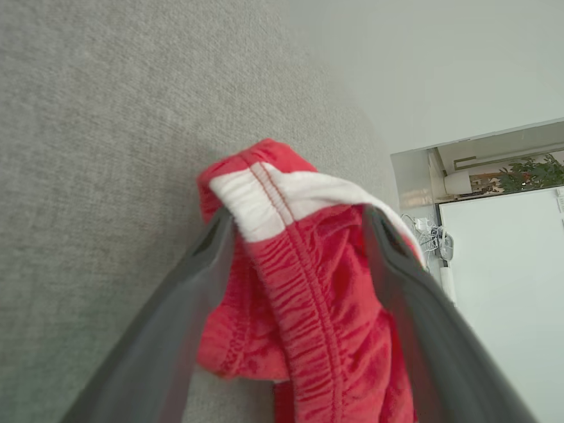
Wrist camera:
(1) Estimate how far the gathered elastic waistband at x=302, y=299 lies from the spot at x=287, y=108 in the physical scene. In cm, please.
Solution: 15.2
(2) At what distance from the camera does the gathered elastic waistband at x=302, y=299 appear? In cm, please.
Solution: 10.4
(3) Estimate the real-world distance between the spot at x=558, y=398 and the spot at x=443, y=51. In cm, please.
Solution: 305.4
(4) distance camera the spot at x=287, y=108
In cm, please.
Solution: 21.6
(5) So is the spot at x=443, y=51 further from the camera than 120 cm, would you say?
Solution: No
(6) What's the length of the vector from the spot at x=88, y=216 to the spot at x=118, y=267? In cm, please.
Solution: 1.9
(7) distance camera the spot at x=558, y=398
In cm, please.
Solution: 232.1
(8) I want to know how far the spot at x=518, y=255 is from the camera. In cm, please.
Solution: 292.5
